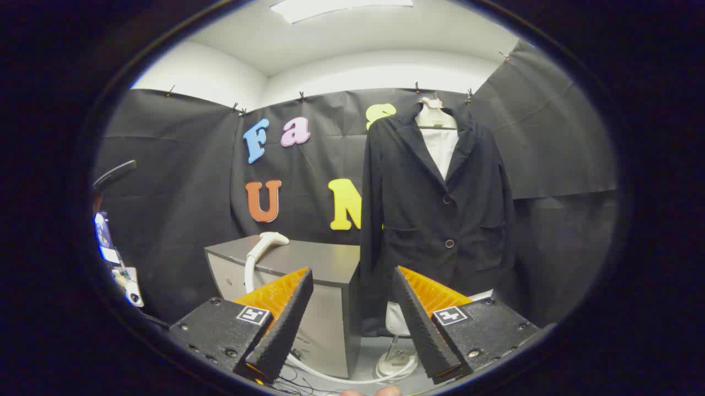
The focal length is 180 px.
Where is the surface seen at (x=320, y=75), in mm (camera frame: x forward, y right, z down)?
(1144, -329, -1279)

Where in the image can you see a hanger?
(435,113)

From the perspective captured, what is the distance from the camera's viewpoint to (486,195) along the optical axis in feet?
1.332

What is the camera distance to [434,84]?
93.3 centimetres

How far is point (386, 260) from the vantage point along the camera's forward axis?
468 millimetres

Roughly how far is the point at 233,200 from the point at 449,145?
134.4cm

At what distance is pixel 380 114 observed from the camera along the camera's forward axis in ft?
3.198

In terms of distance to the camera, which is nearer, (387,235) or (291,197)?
(387,235)

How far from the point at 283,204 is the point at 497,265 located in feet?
3.734

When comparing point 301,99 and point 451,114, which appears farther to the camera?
point 301,99

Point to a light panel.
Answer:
(330,7)

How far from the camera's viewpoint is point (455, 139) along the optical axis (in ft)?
1.488

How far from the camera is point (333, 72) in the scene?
3.653 feet

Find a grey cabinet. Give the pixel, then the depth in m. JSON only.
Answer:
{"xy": [314, 264], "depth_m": 0.467}

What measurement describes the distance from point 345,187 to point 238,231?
2.946 feet

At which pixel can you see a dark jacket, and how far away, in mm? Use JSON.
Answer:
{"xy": [435, 220], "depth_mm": 426}

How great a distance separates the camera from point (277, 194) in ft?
3.476

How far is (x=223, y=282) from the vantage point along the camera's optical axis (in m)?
0.442

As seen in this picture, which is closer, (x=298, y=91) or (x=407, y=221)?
(x=407, y=221)

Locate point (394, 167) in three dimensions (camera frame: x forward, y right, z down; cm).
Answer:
(47.0, 10.1, -10.6)

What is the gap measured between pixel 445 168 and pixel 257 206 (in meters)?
1.137
